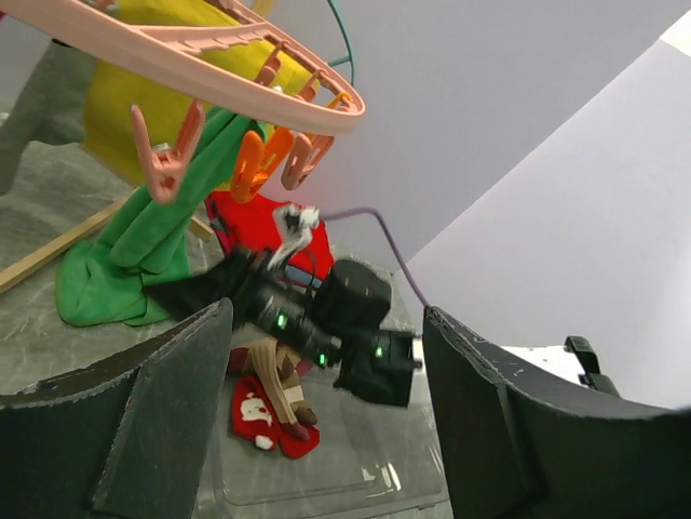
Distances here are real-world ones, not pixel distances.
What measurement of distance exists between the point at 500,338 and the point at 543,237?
0.880 feet

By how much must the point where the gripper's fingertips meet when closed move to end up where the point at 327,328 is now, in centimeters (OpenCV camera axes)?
(-1.1, 5.0, 28.8)

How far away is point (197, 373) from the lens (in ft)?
0.377

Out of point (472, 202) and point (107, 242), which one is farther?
point (472, 202)

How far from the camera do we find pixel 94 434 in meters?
0.069

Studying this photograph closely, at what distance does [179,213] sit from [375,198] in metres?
0.639

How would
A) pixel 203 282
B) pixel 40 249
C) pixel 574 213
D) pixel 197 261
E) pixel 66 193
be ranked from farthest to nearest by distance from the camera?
pixel 574 213, pixel 197 261, pixel 66 193, pixel 40 249, pixel 203 282

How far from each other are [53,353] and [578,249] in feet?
3.277

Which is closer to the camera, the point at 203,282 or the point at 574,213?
the point at 203,282

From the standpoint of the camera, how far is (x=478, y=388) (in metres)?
0.088

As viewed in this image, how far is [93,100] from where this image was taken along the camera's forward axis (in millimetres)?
475

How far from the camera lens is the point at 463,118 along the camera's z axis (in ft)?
3.205

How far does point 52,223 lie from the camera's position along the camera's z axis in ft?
1.953

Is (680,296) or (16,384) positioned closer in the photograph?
(16,384)

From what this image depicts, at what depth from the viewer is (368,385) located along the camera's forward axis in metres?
0.431

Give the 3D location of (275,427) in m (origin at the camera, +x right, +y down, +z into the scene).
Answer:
(-0.098, 0.238, 0.606)

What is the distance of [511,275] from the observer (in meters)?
1.055

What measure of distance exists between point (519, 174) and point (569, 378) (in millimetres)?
820

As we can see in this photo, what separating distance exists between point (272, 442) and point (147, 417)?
1.787 feet

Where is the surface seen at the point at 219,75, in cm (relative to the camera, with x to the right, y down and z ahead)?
(-5.4, -8.1, 18.3)

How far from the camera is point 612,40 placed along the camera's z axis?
3.062 ft

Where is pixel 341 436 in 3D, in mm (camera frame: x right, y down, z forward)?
(-4, 292, 708)

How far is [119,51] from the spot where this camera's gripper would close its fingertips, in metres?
0.125

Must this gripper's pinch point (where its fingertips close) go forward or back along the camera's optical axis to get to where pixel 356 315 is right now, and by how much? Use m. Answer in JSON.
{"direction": "forward", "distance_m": 0.277}

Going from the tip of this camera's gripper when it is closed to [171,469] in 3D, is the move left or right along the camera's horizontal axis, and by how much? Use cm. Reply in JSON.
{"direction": "left", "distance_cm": 3.5}

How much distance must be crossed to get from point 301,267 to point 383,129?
359 mm

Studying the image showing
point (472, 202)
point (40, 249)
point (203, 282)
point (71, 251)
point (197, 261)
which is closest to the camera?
point (203, 282)
